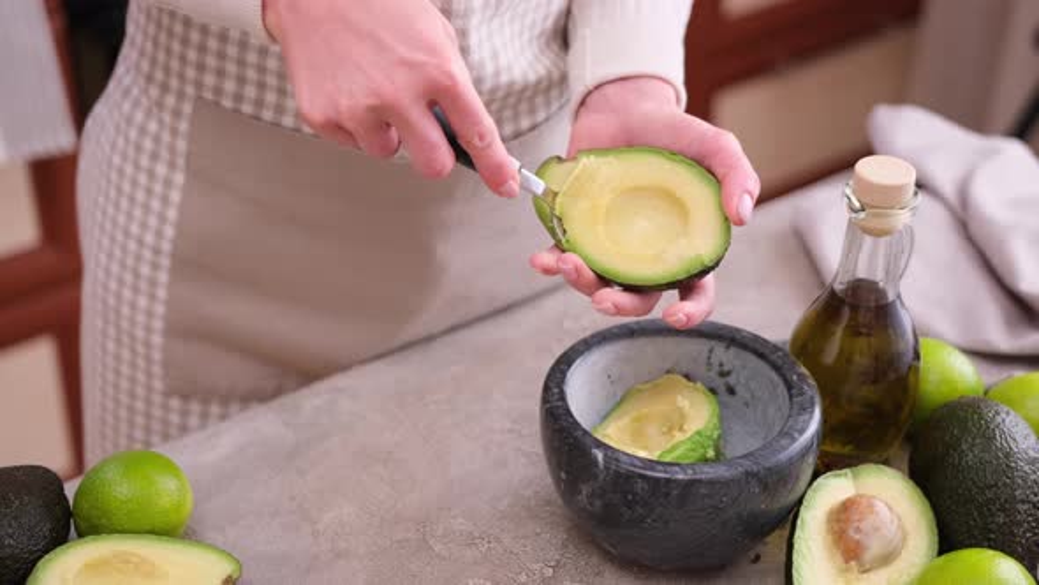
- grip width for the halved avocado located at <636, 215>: 72 mm
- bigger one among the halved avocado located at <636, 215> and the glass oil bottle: The glass oil bottle
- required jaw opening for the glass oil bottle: 60 mm
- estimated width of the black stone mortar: 135 mm
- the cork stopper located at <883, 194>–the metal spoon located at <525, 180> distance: 180 mm
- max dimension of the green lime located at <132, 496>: 59 mm
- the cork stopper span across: 33 mm
